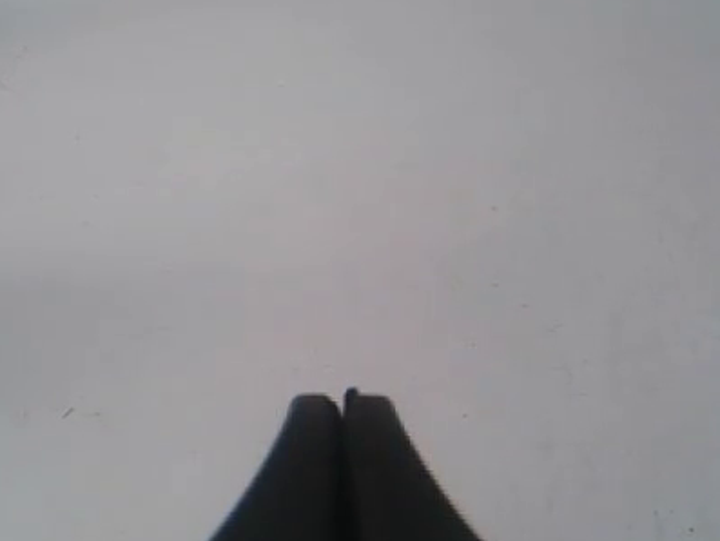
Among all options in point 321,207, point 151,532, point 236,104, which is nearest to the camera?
point 151,532

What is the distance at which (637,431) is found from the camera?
1.047 feet

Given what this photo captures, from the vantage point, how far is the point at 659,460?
1.013 feet

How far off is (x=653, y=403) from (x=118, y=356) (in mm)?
204

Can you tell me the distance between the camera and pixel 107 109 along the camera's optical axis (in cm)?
53.1

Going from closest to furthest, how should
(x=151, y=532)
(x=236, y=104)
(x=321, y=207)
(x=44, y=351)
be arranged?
(x=151, y=532) → (x=44, y=351) → (x=321, y=207) → (x=236, y=104)

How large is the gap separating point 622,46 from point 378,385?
345 mm

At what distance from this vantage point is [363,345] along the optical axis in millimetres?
356

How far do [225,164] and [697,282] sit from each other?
0.24m

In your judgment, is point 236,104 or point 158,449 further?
point 236,104

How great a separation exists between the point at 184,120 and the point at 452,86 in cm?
16.3

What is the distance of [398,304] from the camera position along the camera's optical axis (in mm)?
376

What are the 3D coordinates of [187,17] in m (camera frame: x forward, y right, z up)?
(0.653, -0.128, 0.189)

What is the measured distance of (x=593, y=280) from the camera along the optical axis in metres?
0.39

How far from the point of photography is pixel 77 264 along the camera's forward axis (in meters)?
0.41

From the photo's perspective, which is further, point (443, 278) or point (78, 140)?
point (78, 140)

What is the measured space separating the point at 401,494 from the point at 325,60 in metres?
0.51

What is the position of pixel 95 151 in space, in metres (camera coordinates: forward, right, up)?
(0.490, -0.147, 0.066)

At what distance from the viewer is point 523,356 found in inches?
13.76

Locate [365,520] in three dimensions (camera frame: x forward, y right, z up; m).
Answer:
(0.087, 0.000, -0.024)

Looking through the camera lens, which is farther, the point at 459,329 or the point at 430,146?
the point at 430,146

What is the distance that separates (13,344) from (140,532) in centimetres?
11.5

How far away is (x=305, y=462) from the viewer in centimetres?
9.7
